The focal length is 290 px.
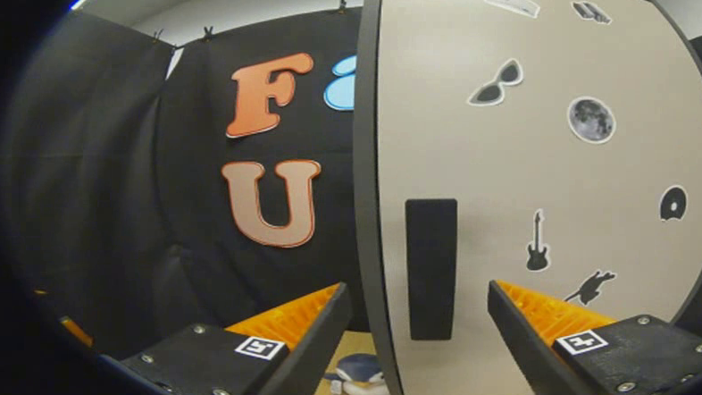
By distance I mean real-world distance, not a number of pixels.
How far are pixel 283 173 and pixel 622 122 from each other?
840 millimetres

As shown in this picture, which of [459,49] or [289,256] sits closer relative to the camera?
[459,49]

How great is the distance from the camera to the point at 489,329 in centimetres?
21.3

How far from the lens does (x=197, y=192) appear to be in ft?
2.84

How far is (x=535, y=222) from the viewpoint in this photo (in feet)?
0.63

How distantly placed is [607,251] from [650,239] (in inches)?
2.47

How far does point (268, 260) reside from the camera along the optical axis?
0.90 m

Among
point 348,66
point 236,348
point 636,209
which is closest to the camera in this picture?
point 236,348

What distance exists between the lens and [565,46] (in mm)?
171

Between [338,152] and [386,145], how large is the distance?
656 mm

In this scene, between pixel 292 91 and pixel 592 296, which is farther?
pixel 292 91

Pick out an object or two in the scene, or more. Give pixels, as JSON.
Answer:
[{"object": "plush", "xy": [362, 380]}]

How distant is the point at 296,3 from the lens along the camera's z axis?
94.8cm

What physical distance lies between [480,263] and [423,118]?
0.14 metres

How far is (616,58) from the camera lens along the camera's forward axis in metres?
0.15

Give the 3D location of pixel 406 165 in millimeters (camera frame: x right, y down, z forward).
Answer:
(43, -28, 215)

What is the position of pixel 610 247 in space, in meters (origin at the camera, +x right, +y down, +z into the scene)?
(0.226, 0.059, 0.171)

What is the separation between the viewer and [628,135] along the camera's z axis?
15.9cm
